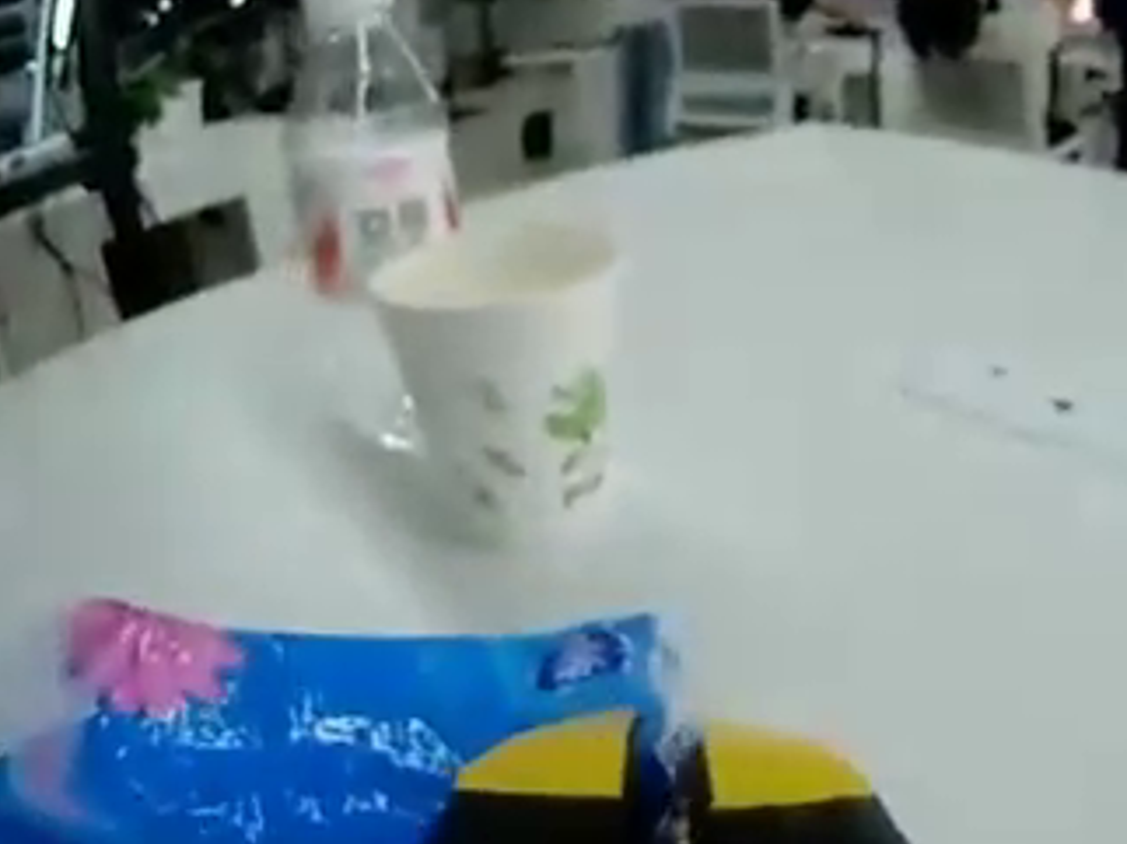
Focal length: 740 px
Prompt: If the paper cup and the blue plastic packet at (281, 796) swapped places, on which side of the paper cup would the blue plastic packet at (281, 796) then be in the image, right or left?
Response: right

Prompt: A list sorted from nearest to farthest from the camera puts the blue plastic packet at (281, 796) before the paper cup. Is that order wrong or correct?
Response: correct

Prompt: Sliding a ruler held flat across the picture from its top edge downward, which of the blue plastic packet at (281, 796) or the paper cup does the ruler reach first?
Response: the paper cup

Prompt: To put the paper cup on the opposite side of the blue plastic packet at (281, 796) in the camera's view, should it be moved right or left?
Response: left

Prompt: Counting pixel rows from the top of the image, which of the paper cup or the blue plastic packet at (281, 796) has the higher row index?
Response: the blue plastic packet

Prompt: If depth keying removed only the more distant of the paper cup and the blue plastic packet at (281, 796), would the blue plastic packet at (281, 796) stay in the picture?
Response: yes

